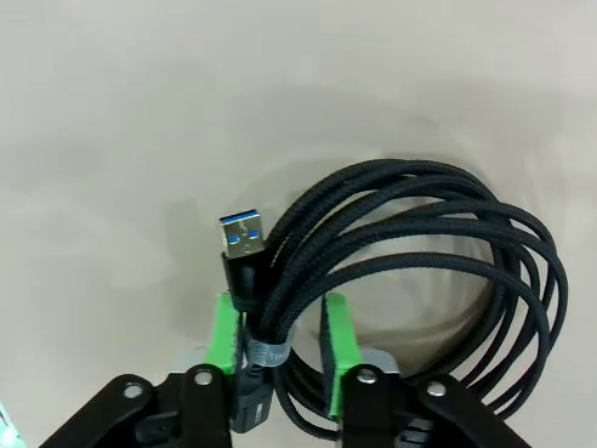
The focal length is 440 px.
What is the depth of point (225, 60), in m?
0.153
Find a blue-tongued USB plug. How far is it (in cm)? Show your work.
Position in the image: (242, 236)
Edges: (223, 237), (263, 231)
Size in the image = sqrt((263 - 223)**2 + (237 - 231)**2) = 40 px
Physical size ~ 1.2 cm
Depth = focal length * physical size / size in the image = 440 * 1.2 / 40 = 13.2 cm
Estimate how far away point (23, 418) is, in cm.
23.3
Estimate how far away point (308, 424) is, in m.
0.176
